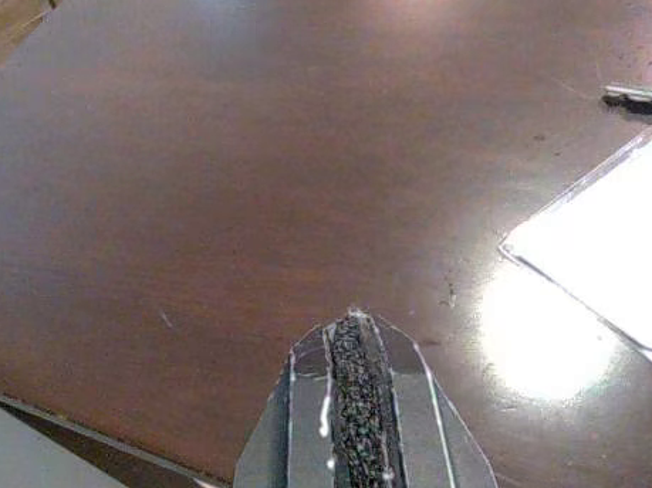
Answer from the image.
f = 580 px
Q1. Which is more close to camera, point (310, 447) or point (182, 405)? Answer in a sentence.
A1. When point (310, 447) and point (182, 405) are compared by distance to the camera, the closer is point (310, 447).

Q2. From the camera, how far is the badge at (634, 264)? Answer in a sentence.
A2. Measured from the camera, the badge at (634, 264) is 18.2 cm away.

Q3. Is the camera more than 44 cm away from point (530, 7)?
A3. nope

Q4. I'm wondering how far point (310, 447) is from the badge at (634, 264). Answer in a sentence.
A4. A straight line from the badge at (634, 264) to point (310, 447) would be 14.7 cm long.

